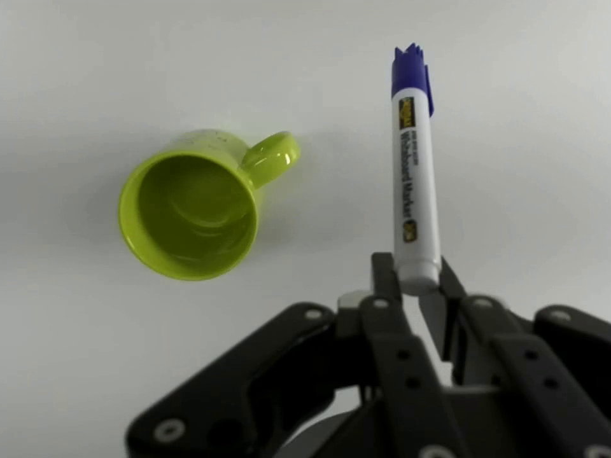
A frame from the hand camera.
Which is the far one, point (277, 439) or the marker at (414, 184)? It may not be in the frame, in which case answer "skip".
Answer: marker at (414, 184)
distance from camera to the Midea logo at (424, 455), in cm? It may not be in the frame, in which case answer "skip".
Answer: skip
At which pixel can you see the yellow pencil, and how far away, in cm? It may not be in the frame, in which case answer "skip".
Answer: skip
